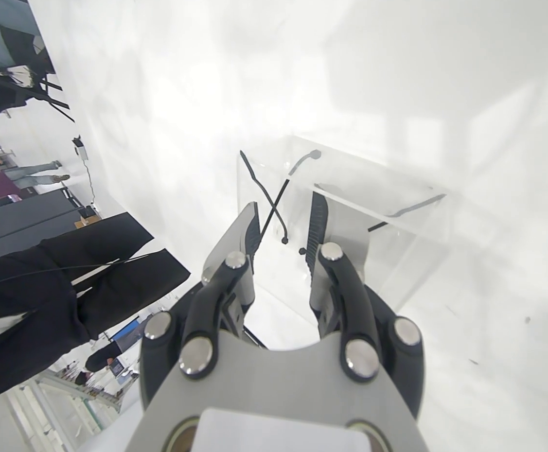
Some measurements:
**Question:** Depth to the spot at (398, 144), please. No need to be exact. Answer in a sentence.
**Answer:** The spot at (398, 144) sits about 9 cm away.

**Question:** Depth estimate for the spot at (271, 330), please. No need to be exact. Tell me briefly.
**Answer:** 28 cm or so.

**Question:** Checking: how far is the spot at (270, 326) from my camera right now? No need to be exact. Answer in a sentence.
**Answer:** It's about 27 cm away.

